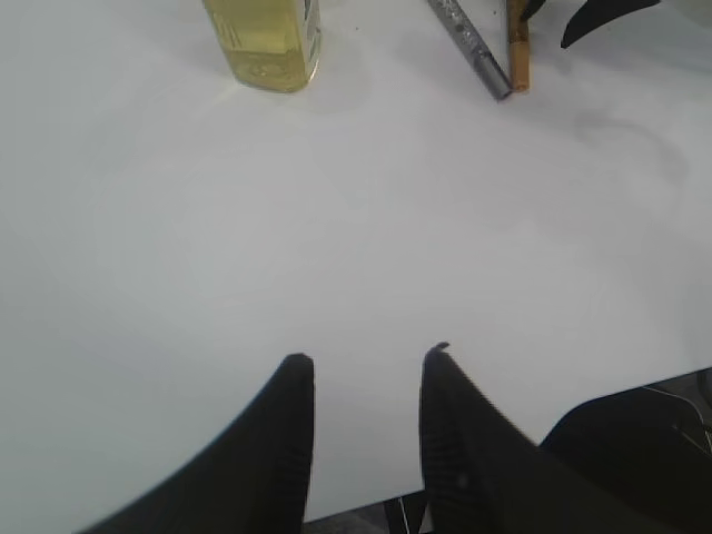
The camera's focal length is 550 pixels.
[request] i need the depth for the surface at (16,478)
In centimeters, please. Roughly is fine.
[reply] 33 cm
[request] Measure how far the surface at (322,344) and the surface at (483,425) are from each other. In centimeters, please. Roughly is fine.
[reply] 27 cm
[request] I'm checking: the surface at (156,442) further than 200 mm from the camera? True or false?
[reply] True
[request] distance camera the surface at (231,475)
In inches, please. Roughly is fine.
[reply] 3 in
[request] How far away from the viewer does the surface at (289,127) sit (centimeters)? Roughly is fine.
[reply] 38 cm
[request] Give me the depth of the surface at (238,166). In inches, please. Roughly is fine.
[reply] 15 in
